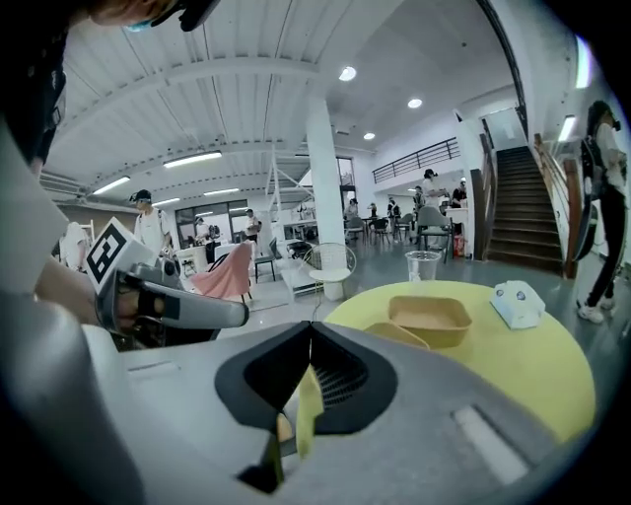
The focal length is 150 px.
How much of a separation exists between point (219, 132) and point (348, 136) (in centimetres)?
636.6

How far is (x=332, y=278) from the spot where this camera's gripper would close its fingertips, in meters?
1.269

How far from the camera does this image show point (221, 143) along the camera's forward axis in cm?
241.5

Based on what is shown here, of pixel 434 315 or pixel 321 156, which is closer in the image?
pixel 434 315

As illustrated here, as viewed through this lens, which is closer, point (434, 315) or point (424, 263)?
point (434, 315)

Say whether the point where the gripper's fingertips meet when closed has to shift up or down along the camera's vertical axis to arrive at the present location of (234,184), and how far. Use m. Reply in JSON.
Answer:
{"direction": "up", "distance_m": 2.279}

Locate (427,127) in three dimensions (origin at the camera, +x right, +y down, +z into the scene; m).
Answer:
(4.683, -4.875, 4.096)

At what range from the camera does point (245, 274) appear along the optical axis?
5.321ft

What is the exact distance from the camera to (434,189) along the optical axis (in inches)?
90.26

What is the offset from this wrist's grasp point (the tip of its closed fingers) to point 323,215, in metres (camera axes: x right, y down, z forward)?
(0.152, -0.438, 1.609)

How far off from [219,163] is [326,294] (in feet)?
13.481

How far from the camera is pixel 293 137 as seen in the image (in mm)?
2560

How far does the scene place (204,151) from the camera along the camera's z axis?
82.99 inches

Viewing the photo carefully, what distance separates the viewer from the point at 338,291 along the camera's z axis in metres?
1.816

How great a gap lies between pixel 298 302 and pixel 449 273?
1.950 m

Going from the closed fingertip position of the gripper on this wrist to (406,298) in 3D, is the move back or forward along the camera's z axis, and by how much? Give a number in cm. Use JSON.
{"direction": "forward", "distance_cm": 20.0}

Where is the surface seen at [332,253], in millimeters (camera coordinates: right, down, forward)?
(256, 68, 1776)

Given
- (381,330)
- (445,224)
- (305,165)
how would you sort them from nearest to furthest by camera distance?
(381,330) → (445,224) → (305,165)

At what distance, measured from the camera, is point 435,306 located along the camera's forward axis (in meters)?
0.272

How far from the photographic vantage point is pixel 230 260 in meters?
1.453

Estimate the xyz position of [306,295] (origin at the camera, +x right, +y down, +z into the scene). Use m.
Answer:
(-0.075, 0.662, 2.035)

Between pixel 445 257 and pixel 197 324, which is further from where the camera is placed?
pixel 445 257

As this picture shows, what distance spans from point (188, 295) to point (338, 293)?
1.843m

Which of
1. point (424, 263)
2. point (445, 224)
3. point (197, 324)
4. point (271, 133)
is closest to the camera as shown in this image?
point (197, 324)

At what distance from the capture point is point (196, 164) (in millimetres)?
2961

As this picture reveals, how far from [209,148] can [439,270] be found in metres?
4.546

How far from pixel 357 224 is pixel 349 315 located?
146.59 inches
